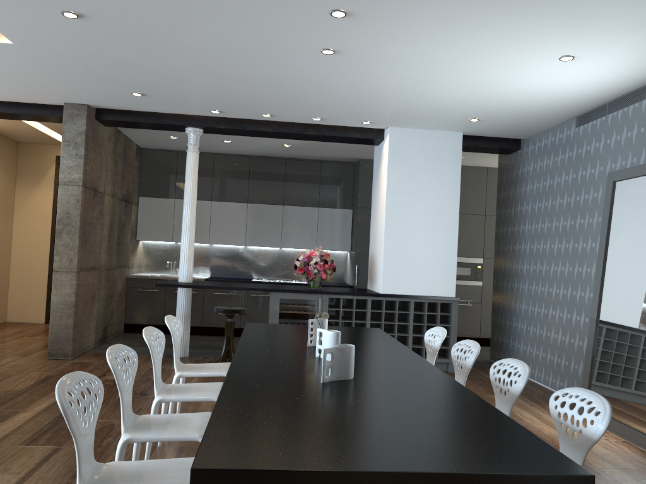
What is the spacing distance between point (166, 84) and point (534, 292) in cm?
481

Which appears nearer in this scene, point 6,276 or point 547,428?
point 547,428

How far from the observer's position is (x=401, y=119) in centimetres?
651

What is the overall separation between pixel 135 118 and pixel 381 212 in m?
3.27

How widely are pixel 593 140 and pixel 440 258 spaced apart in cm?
218

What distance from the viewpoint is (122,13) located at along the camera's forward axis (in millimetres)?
3963

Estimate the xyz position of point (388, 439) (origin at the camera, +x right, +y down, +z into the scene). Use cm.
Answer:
(23, 68, 192)

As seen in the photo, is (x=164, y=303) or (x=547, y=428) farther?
(x=164, y=303)

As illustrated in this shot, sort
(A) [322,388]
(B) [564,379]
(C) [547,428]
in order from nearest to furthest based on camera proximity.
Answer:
(A) [322,388] → (C) [547,428] → (B) [564,379]

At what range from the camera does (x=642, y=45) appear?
13.3 ft

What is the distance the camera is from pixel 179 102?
6270 millimetres

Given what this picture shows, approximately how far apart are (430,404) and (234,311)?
431cm

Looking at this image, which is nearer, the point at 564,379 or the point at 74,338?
the point at 564,379

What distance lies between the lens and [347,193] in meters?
9.54

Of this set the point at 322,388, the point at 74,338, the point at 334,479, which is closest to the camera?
the point at 334,479

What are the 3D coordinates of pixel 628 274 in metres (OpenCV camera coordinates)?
(2.64, 0.28, 4.83)

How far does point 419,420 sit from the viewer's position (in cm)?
217

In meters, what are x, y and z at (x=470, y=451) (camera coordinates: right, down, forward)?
(0.48, 0.69, 1.84)

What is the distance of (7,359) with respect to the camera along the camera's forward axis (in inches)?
250

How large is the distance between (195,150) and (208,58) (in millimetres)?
2414

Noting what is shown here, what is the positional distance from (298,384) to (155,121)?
16.9 ft

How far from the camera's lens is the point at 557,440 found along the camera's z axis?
4.41 m

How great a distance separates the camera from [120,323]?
8.57 meters
